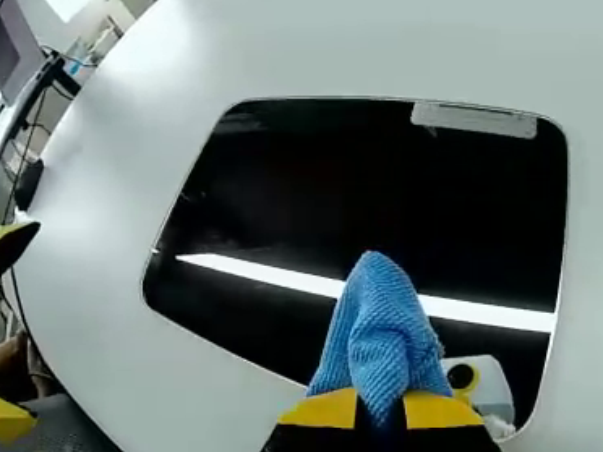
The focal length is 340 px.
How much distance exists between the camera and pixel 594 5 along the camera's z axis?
16.3 cm

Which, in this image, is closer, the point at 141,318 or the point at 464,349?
the point at 464,349

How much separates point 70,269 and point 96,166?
0.404ft

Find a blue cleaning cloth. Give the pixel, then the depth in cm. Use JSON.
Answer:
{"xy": [380, 331], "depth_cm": 10.1}

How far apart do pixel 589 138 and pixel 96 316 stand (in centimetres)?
34.5

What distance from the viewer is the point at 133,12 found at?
9.767 feet

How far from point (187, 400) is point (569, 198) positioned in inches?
8.62

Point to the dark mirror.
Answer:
[359, 209]

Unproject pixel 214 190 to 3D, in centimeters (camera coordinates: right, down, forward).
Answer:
(-5.6, -2.3, 21.3)

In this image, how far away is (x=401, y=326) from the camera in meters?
0.099

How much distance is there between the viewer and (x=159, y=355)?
18.2 cm

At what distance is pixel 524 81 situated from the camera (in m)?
0.158

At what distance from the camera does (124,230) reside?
25.0 cm

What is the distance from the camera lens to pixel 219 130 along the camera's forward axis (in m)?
0.243

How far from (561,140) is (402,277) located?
0.373 ft

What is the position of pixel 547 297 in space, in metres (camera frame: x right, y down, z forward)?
(0.096, 0.028, 0.107)

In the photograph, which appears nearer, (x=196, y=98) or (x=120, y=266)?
(x=120, y=266)

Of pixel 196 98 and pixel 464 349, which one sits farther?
pixel 196 98

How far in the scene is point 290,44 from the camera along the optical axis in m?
0.268
